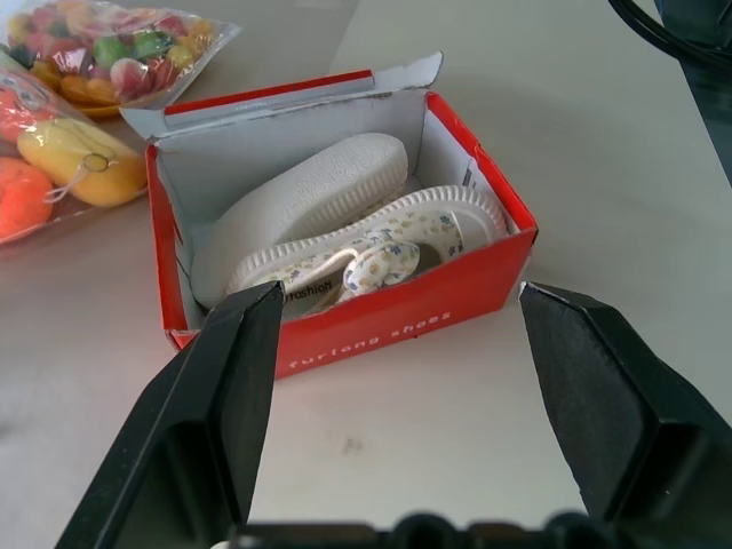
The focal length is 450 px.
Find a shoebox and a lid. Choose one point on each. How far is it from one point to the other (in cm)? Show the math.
Shoebox: at (217, 148), depth ≈ 27.0 cm
Lid: at (153, 125), depth ≈ 26.1 cm
Difference in the image plane ≈ 3.7 cm
Depth difference = 27.0 − 26.1 = 0.9 cm
Total distance = √(difference in the image plane² + depth difference²) = √(3.7² + 0.9²) = 3.8 cm
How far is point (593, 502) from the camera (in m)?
0.072
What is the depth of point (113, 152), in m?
0.310
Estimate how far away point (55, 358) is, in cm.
25.2
